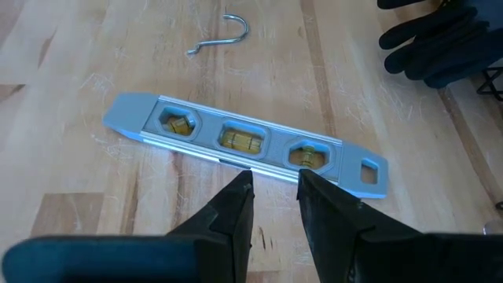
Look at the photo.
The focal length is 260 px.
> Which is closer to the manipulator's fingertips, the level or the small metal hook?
level
